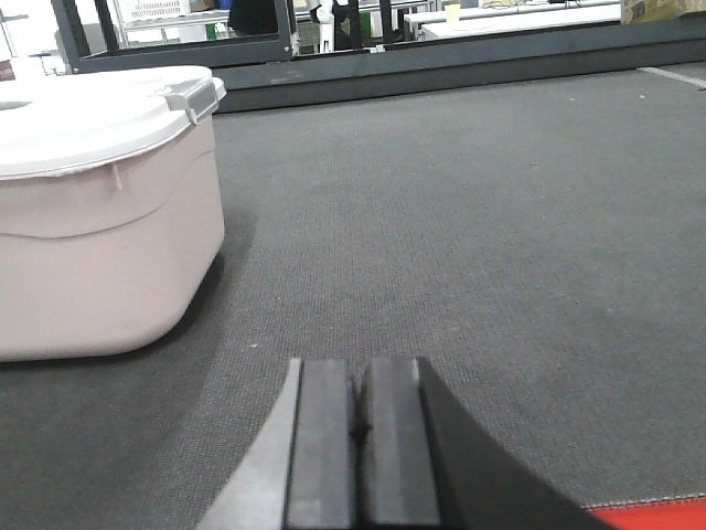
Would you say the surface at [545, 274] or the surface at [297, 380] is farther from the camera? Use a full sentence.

Between the surface at [545, 274] and the surface at [297, 380], the one lying at greater depth is the surface at [545, 274].

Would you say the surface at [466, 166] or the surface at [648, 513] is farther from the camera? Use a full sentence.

Between the surface at [466, 166] and the surface at [648, 513], the one lying at greater depth is the surface at [466, 166].

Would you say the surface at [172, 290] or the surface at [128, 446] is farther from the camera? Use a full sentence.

Between the surface at [172, 290] and the surface at [128, 446], the one lying at greater depth is the surface at [172, 290].

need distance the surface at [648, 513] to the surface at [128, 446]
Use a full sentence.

The vector from the surface at [648, 513] to the surface at [128, 446] has a length of 249 millimetres.

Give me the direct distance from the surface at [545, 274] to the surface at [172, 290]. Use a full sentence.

Measured point to point, the surface at [545, 274] and the surface at [172, 290] are 265 millimetres apart.

